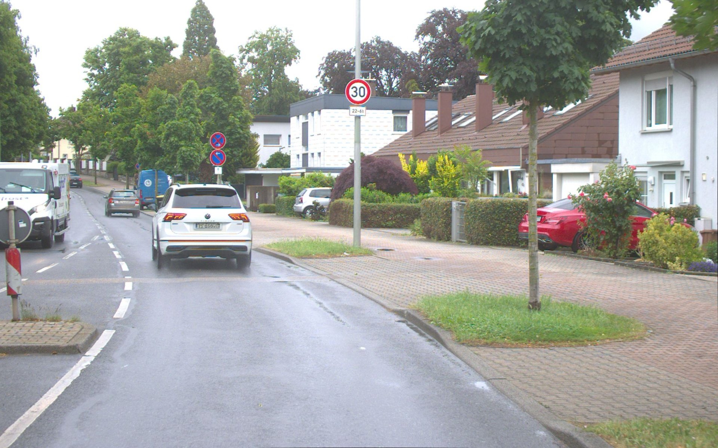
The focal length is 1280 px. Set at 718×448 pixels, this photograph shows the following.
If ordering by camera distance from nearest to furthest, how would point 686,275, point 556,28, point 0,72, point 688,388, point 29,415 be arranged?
point 29,415
point 688,388
point 556,28
point 686,275
point 0,72

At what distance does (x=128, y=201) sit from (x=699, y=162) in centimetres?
3811

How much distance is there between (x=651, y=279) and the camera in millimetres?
21202

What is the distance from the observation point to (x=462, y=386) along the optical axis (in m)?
10.5

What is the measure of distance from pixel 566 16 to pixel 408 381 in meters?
6.03

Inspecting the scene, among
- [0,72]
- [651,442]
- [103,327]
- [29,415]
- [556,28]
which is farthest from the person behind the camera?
[0,72]

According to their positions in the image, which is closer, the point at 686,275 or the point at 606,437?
the point at 606,437

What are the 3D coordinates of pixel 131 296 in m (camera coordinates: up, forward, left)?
(-1.09, 18.27, 3.22)

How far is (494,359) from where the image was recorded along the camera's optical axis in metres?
12.0

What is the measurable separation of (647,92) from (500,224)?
7.83 meters

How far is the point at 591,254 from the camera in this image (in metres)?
26.6

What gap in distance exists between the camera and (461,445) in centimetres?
805

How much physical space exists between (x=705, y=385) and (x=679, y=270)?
11.7 m

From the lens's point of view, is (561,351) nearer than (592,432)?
No

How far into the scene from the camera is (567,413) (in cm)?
910

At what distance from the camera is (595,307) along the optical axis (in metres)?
15.4

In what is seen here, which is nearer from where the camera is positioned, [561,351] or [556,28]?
[561,351]

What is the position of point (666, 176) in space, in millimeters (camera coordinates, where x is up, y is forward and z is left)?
(1199, 35517, -8585)

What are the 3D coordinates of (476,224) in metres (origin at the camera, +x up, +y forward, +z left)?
(-0.14, 32.64, -3.05)

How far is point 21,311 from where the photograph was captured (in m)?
16.2

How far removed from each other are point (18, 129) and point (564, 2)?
54.0 m

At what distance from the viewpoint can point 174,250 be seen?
78.3 feet

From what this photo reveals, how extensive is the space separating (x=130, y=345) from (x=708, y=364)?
5600 mm
